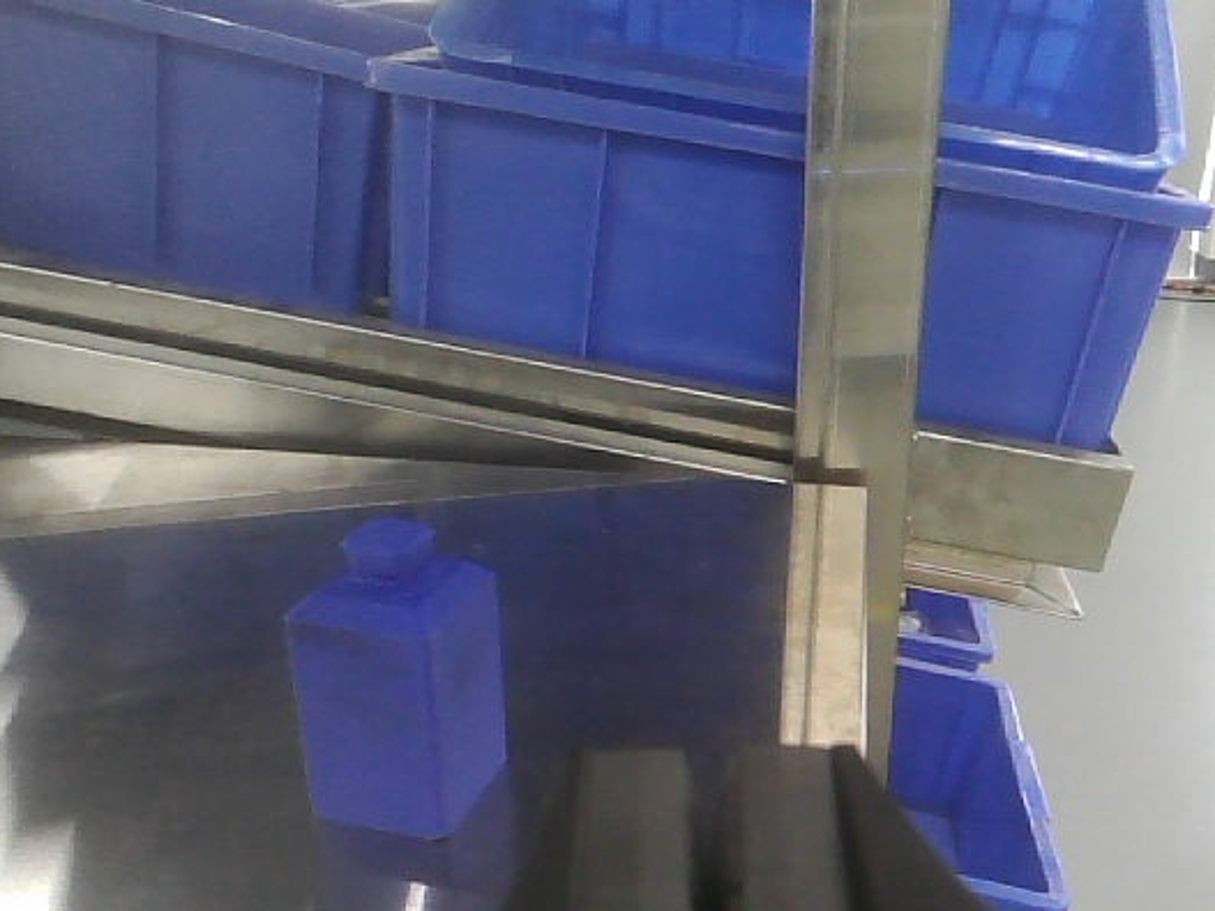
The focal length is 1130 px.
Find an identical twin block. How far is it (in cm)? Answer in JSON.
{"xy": [395, 695], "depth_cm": 32.0}
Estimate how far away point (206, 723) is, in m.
0.388
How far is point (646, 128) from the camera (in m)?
0.621
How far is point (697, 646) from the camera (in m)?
0.447
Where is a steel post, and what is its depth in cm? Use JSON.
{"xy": [851, 347], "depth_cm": 58.9}
